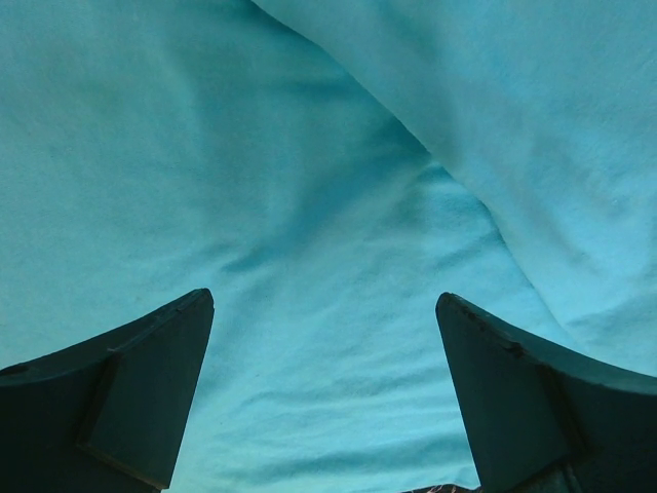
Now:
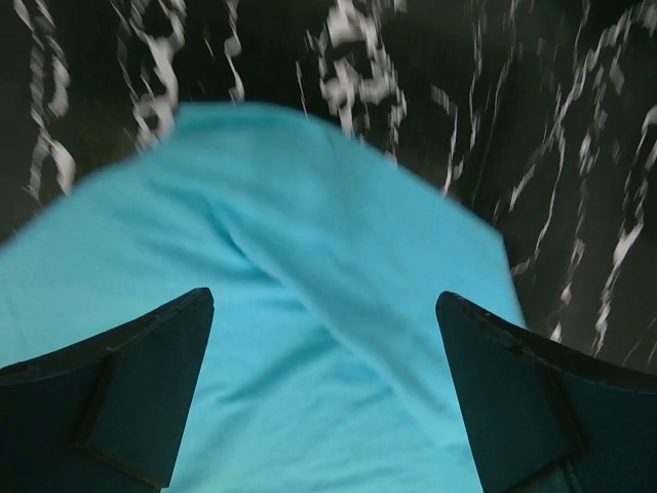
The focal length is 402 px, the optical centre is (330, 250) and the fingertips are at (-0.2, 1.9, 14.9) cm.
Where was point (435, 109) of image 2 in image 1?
out of view
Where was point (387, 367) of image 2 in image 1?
[498, 192]
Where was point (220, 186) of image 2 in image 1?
out of view
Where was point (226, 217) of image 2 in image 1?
out of view
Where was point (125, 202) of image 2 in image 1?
out of view
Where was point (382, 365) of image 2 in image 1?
[489, 189]
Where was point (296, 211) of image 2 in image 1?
out of view
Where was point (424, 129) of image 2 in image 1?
out of view
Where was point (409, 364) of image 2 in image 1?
[529, 187]
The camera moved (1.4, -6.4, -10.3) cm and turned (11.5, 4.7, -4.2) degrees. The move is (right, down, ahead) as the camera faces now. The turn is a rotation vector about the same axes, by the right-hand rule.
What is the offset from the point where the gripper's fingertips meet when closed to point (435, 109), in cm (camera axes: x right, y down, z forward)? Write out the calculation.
In image 1: out of view, so can't triangulate
Depth ≈ 23.8 cm
Right of the camera = (x − centre x) × depth / focal length = (435 − 330) × 23.8 / 402 = 6.2 cm
Down from the camera = (y − centre y) × depth / focal length = (109 − 250) × 23.8 / 402 = -8.3 cm
Offset = (right, down, depth) − fingertips = (6.2, -8.3, 23.8) − (-0.2, 1.9, 14.9) = (6.4, -10.2, 8.9) cm
If I closed now, would that point be between the fingertips? no
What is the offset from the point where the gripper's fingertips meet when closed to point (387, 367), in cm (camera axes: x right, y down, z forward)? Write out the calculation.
In image 1: (498, 192)
Lens distortion: small
Without the rotation = (498, 192) rotated by (-11.5, -4.7, 4.2) degrees = (460, 284)
Parallax in y = 284 − 367 = -83 px
Pixels from centre = 284 − 250 = 34 px
Depth = (focal length × move down − pixels from centre × move ahead) / parallax = (402 × (-6.4) − 34 × (-10.3)) / (-83) = (-2572.8 − (-350.2)) / (-83) = -2222.6 / (-83) = 26.8 cm
Right of the camera = (x − centre x) × depth / focal length = (387 − 330) × 26.8 / 402 = 3.8 cm
Down from the camera = (y − centre y) × depth / focal length = (367 − 250) × 26.8 / 402 = 7.8 cm
Offset = (right, down, depth) − fingertips = (3.8, 7.8, 26.8) − (-0.2, 1.9, 14.9) = (4.0, 5.9, 11.9) cm
If I closed now, would that point be between the fingertips? no
